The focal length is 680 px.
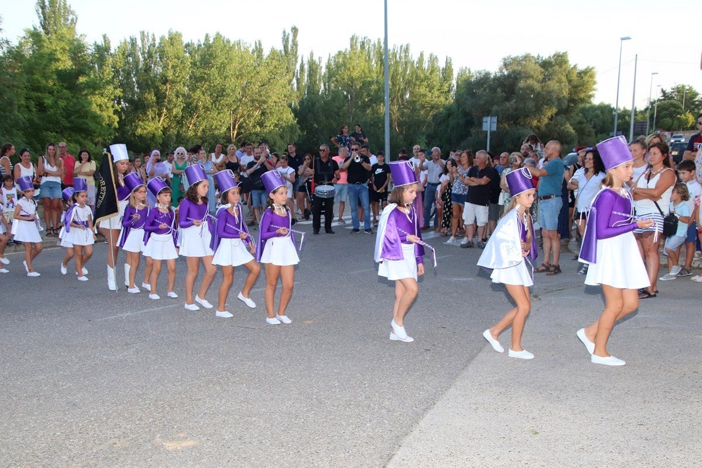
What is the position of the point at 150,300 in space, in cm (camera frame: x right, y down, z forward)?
(-253, 84, 853)

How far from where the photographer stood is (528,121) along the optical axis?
50750 millimetres

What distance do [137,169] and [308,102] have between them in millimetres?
48253

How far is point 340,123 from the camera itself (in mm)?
62781

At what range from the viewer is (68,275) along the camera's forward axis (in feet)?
33.8

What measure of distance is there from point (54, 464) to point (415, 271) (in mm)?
3612

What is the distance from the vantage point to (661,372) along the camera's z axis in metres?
5.35

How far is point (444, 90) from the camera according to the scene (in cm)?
7469

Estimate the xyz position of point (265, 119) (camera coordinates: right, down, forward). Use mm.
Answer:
(-7430, -10034, 58969)

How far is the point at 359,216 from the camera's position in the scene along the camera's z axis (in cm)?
1686

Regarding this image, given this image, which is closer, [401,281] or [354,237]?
[401,281]

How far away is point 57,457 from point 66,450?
0.10m

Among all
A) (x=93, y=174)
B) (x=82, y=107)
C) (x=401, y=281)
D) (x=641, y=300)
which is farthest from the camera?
(x=82, y=107)

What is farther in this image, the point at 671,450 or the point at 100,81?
the point at 100,81

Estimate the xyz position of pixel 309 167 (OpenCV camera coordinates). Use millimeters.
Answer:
(-1075, -1706, 17359)

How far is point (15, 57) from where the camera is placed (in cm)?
2284

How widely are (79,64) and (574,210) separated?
25.4 metres

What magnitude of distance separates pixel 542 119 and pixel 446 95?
2523 cm

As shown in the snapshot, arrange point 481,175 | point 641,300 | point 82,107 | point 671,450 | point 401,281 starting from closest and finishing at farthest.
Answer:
point 671,450
point 401,281
point 641,300
point 481,175
point 82,107

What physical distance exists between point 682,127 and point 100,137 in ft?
228

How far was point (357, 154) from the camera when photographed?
15.2m

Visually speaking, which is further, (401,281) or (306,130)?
(306,130)

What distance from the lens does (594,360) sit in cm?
567
